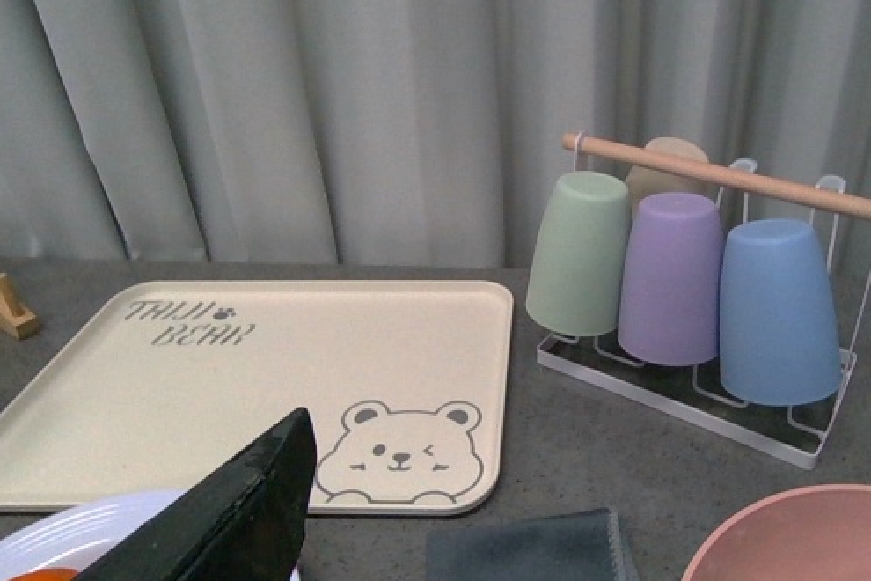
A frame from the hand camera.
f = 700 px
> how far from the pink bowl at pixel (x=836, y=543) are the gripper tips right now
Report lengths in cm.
30.4 cm
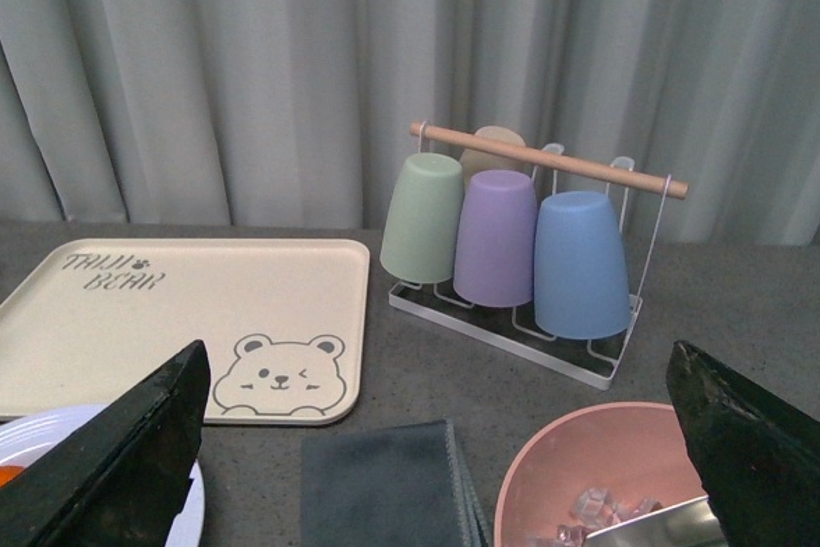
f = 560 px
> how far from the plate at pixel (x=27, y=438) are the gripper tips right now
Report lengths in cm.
44.5 cm
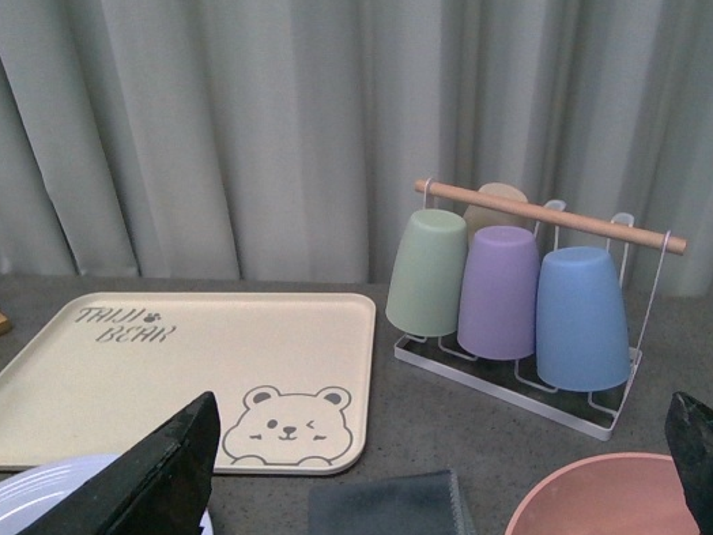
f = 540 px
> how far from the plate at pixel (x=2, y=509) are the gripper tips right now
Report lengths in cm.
44.5 cm
